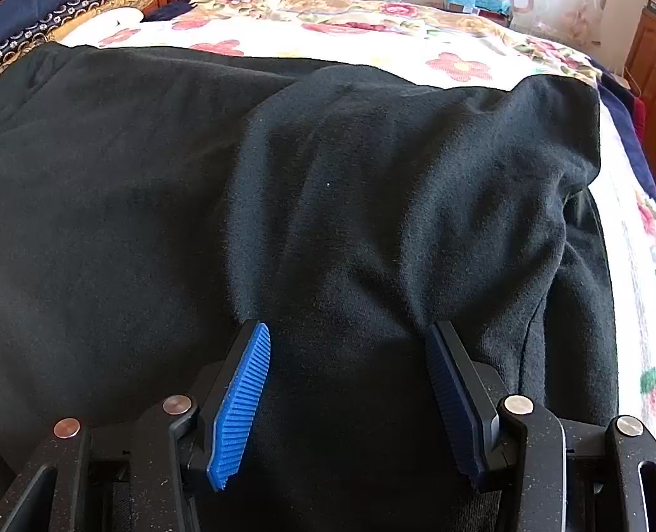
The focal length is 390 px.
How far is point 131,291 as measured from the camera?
13.2 centimetres

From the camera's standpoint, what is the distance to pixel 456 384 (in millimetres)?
84

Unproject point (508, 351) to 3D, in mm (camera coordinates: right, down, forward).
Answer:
(53, 26, 106)

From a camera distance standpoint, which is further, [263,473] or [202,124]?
[202,124]

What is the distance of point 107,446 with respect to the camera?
67 millimetres

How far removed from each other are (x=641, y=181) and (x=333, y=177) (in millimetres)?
768

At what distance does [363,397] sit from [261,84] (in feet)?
0.540

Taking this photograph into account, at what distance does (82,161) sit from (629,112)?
1201 mm

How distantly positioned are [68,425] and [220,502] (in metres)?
0.048

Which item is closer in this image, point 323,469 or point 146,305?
point 323,469

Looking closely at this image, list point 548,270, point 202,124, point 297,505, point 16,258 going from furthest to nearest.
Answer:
point 202,124, point 16,258, point 548,270, point 297,505

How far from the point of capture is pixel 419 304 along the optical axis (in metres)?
0.115

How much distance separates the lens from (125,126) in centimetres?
18.8

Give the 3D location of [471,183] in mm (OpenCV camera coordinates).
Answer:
(52, -29, 133)

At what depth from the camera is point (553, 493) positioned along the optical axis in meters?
0.050

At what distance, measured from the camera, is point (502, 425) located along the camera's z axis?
0.072 meters

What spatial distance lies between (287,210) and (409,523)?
0.108 m

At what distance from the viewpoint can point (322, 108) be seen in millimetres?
163

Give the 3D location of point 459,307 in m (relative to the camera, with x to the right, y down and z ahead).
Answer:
(0.040, 0.013, 0.115)

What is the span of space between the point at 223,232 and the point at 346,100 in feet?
0.282

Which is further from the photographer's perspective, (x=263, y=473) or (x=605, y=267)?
(x=605, y=267)

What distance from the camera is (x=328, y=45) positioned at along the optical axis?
282mm

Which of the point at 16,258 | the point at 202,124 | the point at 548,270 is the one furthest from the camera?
the point at 202,124
